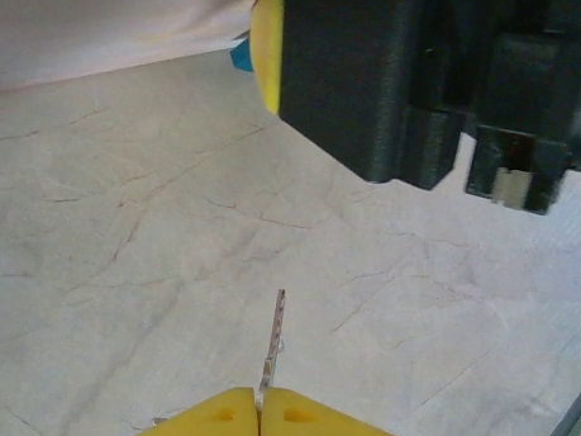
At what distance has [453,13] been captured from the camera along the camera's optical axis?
0.380ft

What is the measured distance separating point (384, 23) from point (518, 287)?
319 millimetres

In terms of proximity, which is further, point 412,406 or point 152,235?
point 412,406

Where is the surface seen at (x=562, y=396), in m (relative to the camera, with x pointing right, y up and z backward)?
(0.220, -0.145, -0.413)

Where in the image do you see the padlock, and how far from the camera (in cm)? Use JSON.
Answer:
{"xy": [239, 53], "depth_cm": 20.8}

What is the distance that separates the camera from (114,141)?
0.170 m

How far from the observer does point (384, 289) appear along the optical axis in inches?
10.48

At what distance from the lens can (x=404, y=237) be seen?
285mm

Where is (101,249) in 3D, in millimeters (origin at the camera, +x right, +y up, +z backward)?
(-63, -10, -162)

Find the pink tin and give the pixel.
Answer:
[74, 0]

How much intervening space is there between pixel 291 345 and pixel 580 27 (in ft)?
0.523

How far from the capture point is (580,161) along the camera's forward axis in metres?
0.127

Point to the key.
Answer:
(275,339)

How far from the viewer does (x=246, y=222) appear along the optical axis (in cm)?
20.7

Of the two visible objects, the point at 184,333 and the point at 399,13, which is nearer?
the point at 399,13

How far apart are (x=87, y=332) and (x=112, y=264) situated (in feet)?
0.077

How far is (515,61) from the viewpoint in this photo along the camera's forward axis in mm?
101

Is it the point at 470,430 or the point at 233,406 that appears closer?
the point at 233,406

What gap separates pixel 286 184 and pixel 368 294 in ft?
0.245

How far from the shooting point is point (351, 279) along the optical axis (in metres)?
0.248
